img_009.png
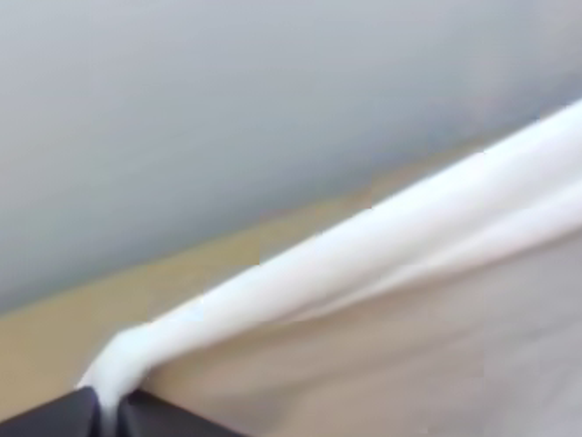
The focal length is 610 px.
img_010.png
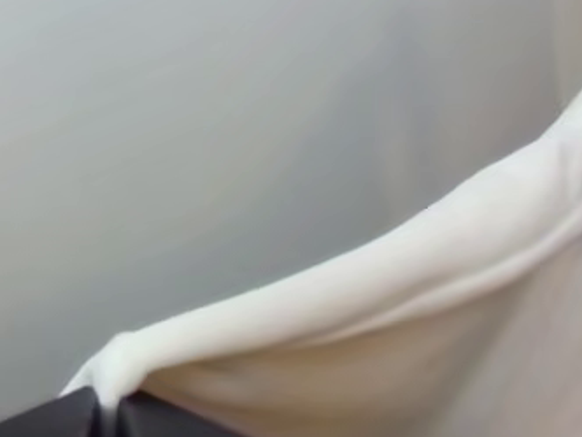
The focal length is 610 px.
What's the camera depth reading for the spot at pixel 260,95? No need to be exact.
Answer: 696 millimeters
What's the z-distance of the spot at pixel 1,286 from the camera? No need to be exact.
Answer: 552 millimeters
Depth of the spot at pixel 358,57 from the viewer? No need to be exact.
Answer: 783 millimeters
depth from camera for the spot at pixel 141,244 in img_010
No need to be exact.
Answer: 644 millimeters
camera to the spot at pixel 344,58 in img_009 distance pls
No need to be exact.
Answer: 670 millimeters
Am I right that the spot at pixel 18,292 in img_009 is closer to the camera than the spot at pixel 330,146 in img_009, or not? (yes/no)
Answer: yes
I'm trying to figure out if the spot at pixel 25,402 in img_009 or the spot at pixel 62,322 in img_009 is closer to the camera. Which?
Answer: the spot at pixel 25,402 in img_009
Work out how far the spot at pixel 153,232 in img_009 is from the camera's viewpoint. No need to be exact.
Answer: 654 millimeters
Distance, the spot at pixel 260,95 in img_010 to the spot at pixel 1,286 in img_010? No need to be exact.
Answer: 361 millimeters
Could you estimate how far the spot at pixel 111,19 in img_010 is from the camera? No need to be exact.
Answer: 558 millimeters
